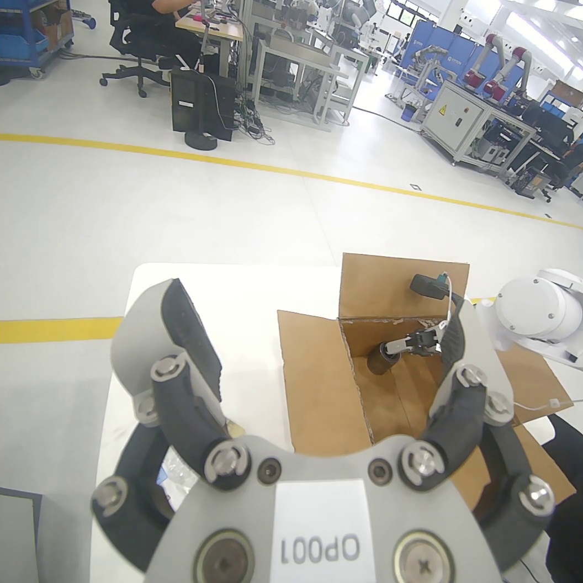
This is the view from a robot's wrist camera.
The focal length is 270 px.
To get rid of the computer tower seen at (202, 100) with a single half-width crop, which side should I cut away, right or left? Left
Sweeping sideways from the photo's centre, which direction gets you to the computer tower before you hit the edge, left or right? Left
